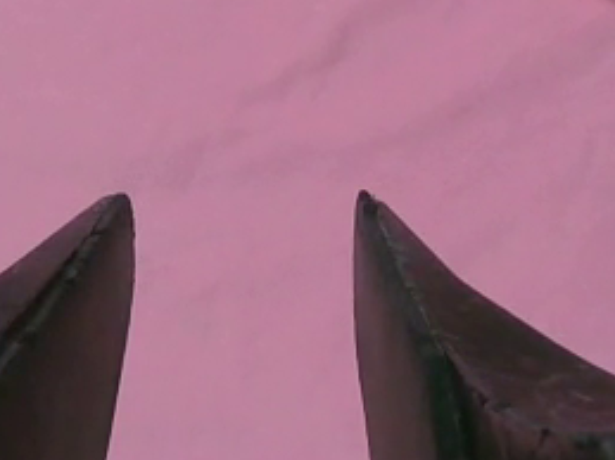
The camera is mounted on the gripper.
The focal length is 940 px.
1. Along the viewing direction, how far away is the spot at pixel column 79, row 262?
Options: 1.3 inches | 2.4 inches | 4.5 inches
4.5 inches
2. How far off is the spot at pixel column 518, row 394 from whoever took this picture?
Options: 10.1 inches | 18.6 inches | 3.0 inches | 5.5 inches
3.0 inches
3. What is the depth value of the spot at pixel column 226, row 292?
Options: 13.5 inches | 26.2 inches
13.5 inches
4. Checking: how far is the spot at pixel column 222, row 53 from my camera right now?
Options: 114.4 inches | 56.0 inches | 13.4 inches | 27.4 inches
13.4 inches
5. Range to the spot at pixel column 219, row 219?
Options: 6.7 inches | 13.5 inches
13.5 inches
